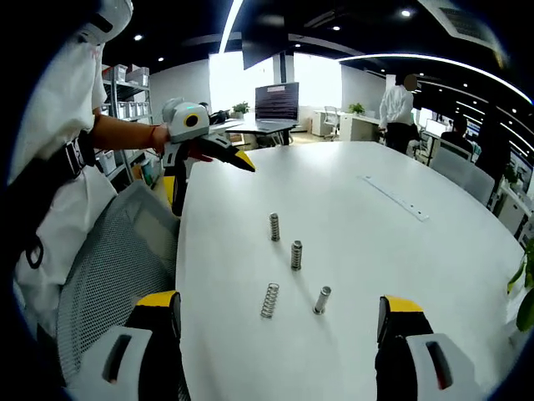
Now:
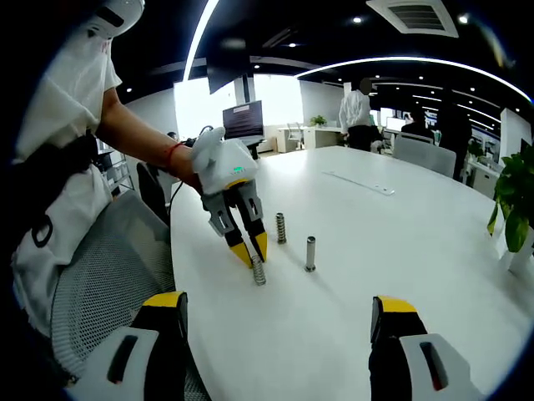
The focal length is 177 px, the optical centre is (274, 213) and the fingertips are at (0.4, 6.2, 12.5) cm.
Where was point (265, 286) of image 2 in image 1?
[271, 321]
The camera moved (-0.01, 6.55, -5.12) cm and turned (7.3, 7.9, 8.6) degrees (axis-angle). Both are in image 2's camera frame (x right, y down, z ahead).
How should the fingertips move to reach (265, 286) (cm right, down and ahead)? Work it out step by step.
Same point in image 1: (271, 321)
Lens distortion: too large to triangulate
Depth ≈ 23.7 cm
Right of the camera ≈ -1.3 cm
Down from the camera ≈ 10.5 cm
Offset = (right, down, depth) − fingertips = (-1.3, 10.5, 23.7) − (0.4, 6.2, 12.5) = (-1.7, 4.3, 11.2) cm
Between the fingers? no
